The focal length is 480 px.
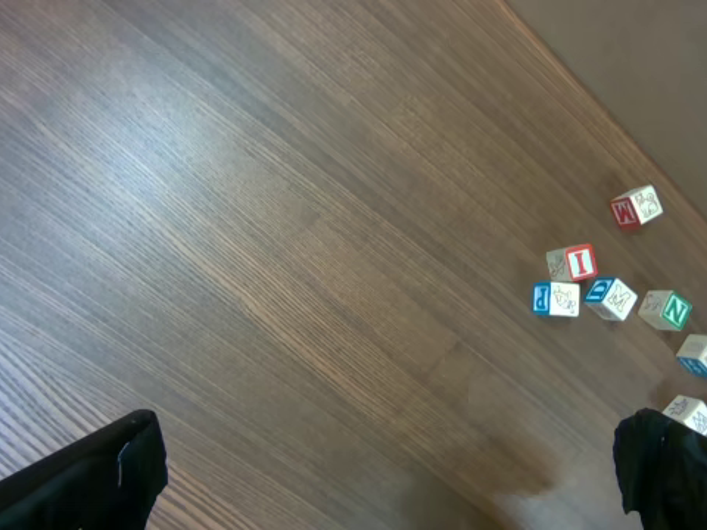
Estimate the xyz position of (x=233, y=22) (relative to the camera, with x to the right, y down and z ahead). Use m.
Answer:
(-0.100, -0.204, 0.411)

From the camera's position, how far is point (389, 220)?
0.422 m

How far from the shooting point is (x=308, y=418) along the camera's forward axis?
0.397 metres

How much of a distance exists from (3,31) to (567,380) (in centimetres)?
55.0

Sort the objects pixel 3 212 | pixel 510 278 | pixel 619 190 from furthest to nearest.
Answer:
1. pixel 619 190
2. pixel 510 278
3. pixel 3 212

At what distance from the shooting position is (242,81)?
408mm

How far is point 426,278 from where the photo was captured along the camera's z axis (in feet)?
1.391

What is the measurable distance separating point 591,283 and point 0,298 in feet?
1.620

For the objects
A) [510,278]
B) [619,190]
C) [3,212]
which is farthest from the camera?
[619,190]

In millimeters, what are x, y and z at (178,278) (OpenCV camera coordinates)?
(-135, 11, 388)

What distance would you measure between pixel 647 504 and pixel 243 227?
0.355 m

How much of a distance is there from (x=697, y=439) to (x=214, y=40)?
43.3 centimetres

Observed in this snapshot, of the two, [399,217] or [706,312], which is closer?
[399,217]

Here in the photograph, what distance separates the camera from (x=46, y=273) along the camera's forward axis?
37.3 centimetres

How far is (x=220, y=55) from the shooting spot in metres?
0.407

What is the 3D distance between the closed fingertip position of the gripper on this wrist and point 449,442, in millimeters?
354

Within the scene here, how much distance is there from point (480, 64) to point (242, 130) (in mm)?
234

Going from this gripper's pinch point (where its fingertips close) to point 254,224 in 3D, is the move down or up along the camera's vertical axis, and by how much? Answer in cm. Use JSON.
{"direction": "up", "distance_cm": 6.7}

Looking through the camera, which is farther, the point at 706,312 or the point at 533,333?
the point at 706,312

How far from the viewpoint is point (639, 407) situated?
454 millimetres

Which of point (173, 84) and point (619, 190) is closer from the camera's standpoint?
point (173, 84)

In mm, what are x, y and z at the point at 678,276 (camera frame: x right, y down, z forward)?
(345, 12, 474)

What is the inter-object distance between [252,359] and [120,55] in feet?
0.861

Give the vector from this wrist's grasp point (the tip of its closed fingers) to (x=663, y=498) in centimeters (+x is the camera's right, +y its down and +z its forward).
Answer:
(4.6, 0.7, -1.6)

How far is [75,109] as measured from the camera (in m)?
0.384

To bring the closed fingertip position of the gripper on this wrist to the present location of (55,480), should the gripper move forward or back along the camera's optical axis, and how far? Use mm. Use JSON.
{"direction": "back", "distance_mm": 25}

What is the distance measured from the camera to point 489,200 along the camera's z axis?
0.441 m
